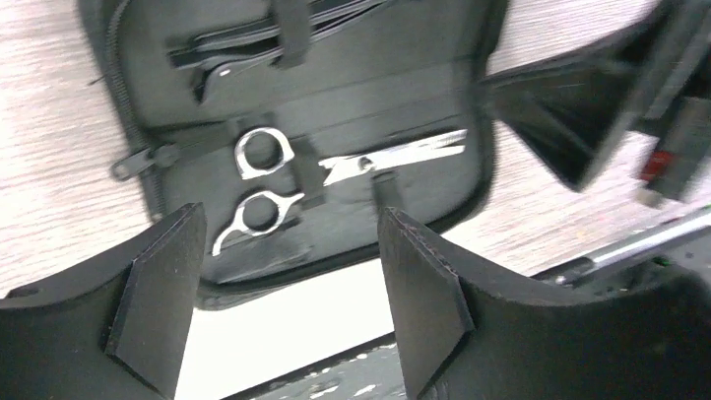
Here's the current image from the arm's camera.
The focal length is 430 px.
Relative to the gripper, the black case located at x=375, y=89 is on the right.
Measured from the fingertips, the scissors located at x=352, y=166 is 10.6 centimetres away.
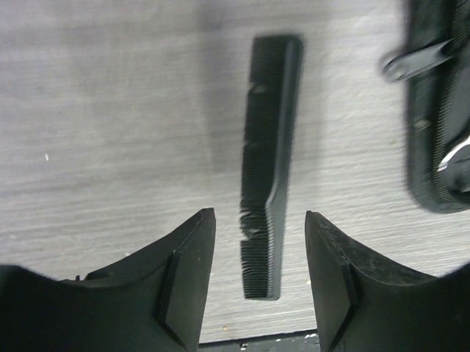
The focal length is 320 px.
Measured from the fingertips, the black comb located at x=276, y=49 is 7.3 centimetres away.
